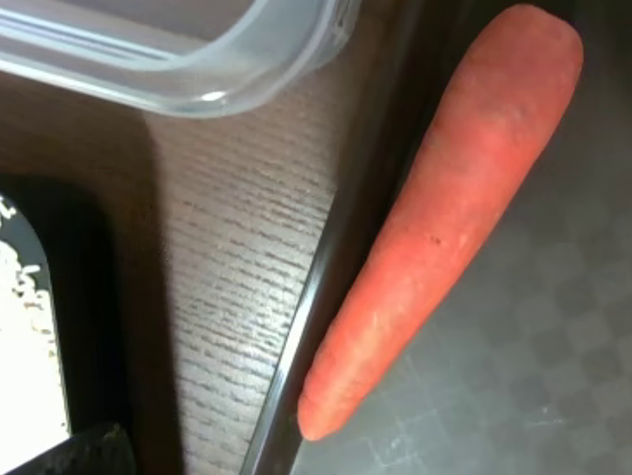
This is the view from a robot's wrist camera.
displacement to the short orange carrot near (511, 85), fingertip origin, gripper axes

The fingertips need to go 0.03m right, 0.05m up and 0.07m forward.

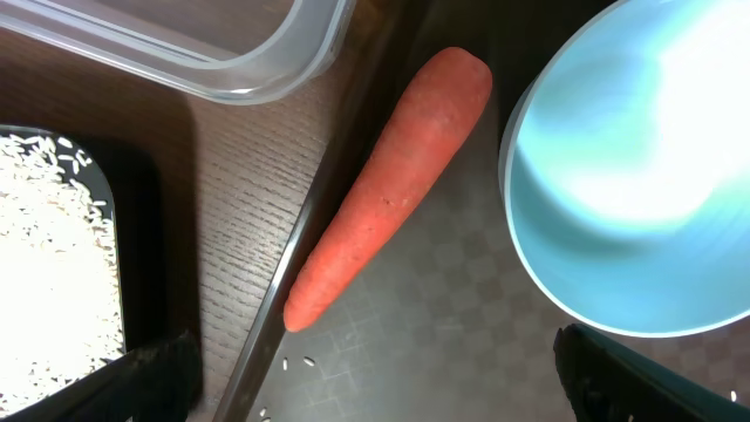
displacement to the light-blue cup, fingertip origin, gripper axes

The fingertips need to go 0.11m right, 0.02m up and 0.09m forward.

